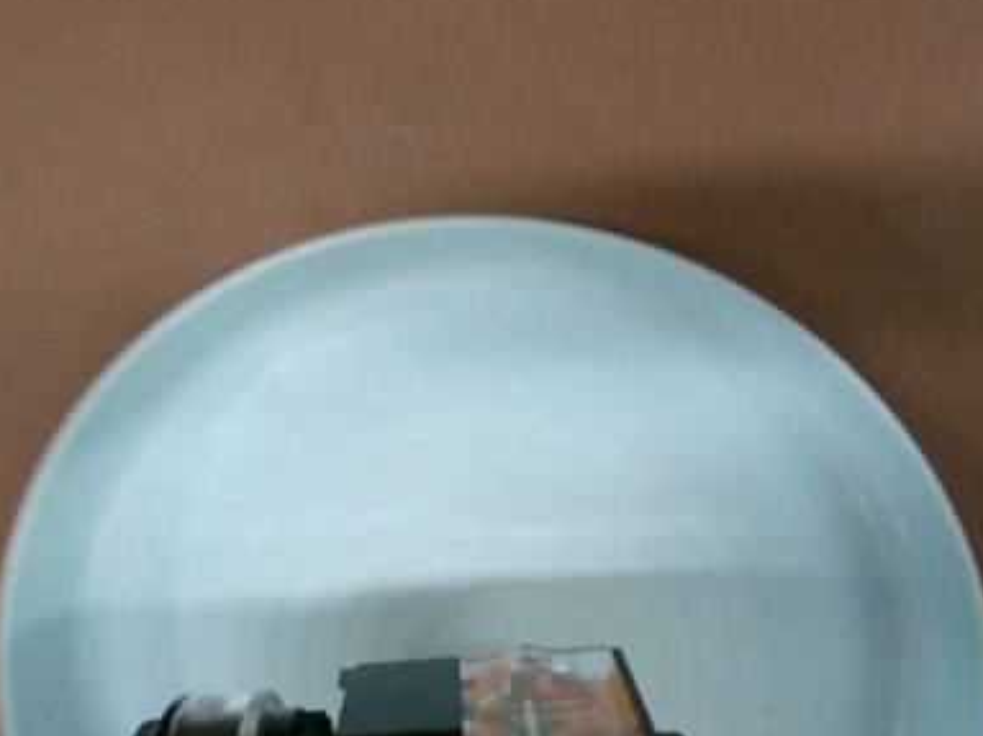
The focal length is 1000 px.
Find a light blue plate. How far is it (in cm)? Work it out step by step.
Pixel: (473, 432)
Opposite edges: (28, 493), (980, 596)
Apparent size = √((980 − 28)² + (596 − 493)²) = 958 px
True size ≈ 16.9 cm
Distance from the camera = focal length × true size ÷ apparent size = 1000 × 16.9 ÷ 958 = 17.6 cm
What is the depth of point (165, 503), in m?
0.193
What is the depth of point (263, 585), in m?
0.197
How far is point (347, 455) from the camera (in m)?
0.191
